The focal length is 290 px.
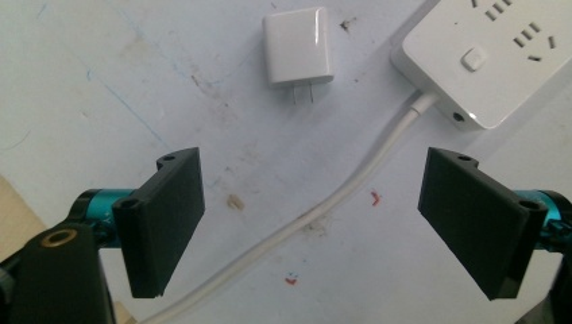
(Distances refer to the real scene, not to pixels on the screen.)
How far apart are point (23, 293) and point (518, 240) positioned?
0.331 feet

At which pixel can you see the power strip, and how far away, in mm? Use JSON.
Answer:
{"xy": [503, 57], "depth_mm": 188}

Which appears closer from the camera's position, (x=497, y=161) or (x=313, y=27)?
(x=313, y=27)

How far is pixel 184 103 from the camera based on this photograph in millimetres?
239

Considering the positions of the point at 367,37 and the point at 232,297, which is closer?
the point at 367,37

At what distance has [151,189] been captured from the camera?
77 mm

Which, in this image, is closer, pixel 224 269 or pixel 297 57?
pixel 297 57

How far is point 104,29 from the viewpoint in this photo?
0.793 ft

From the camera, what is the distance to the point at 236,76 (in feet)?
0.77

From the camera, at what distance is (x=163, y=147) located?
24.4 centimetres

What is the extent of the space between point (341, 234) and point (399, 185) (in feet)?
0.19

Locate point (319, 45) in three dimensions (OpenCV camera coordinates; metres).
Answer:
(0.022, -0.080, 0.199)

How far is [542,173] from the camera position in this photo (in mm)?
217

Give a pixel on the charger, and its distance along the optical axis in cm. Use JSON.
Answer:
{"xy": [298, 45], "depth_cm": 20.0}

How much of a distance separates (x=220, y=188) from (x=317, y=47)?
13.1 centimetres

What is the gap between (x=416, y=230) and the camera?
22.8 cm

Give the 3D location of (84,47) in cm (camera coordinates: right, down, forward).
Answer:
(-17.0, -9.6, 24.5)

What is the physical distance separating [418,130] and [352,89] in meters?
0.06

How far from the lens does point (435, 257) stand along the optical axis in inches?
8.98
